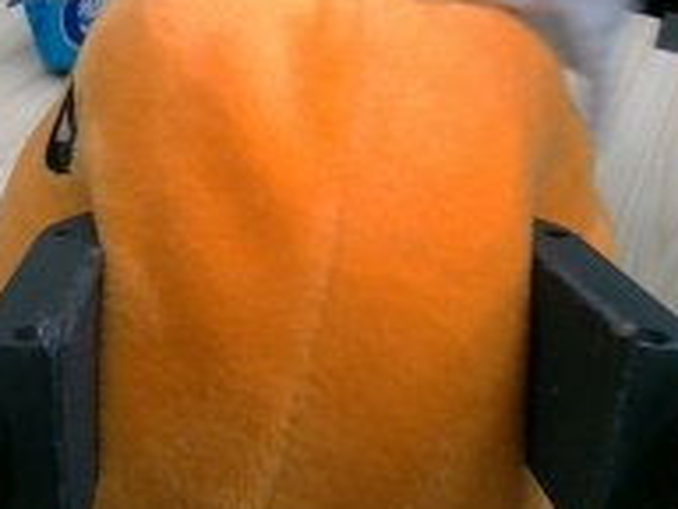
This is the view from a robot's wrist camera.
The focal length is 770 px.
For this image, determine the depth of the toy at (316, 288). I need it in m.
0.08 m
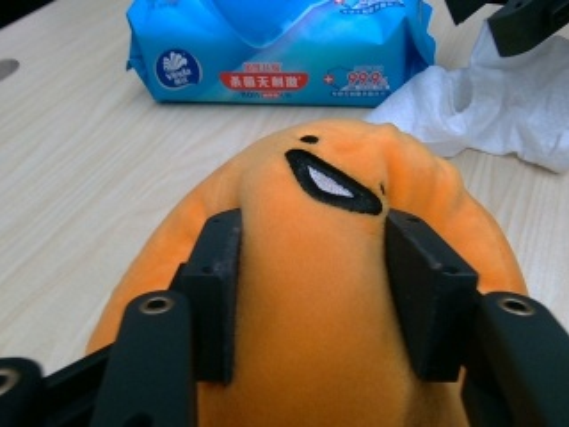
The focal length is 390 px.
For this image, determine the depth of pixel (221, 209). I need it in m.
0.12 m
